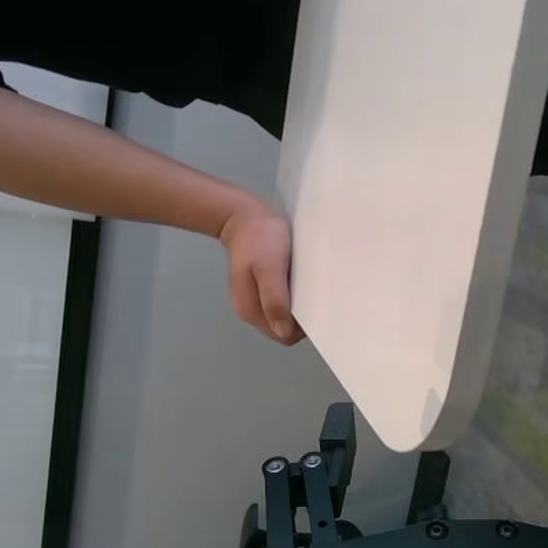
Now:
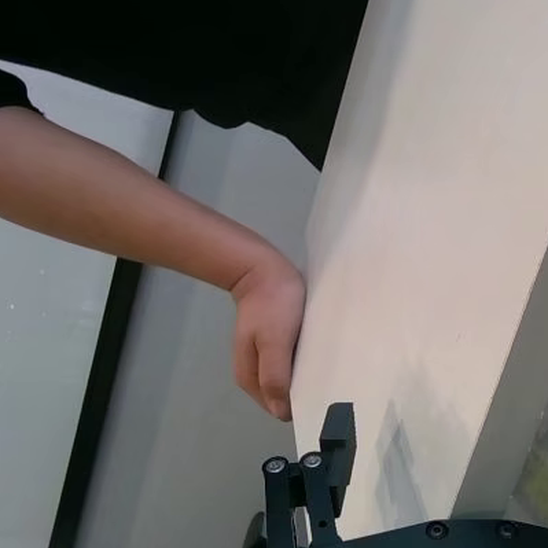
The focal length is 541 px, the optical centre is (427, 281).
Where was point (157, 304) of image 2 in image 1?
[115, 315]
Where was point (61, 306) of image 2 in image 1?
[14, 331]
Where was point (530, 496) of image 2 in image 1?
[510, 442]
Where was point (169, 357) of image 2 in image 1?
[136, 367]
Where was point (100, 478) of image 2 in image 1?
[82, 501]
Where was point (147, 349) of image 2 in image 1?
[112, 362]
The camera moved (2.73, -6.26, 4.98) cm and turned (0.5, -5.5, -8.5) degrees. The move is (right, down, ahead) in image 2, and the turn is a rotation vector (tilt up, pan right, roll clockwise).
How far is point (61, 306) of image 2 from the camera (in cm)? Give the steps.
Same point in image 1: (14, 331)
Lens distortion: small
Without the rotation = (14, 331) rotated by (-0.5, 5.5, 8.5) degrees = (88, 278)
Shift in y = 278 - 306 = -28 px
Pixels from centre = 278 - 281 = -3 px
Depth = (focal length * move down - pixels from centre * move ahead) / shift = (541 * (-6.26) - (-3) * 4.98) / (-28) = (-3386.66 - (-14.94)) / (-28) = -3371.72 / (-28) = 120.4 cm
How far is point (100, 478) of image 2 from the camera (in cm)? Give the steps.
Same point in image 1: (82, 501)
Lens distortion: small
Without the rotation = (82, 501) rotated by (-0.5, 5.5, 8.5) degrees = (123, 447)
Shift in y = 447 - 478 = -31 px
Pixels from centre = 447 - 281 = 166 px
Depth = (focal length * move down - pixels from centre * move ahead) / shift = (541 * (-6.26) - 166 * 4.98) / (-31) = (-3386.66 - 826.68) / (-31) = -4213.34 / (-31) = 135.9 cm
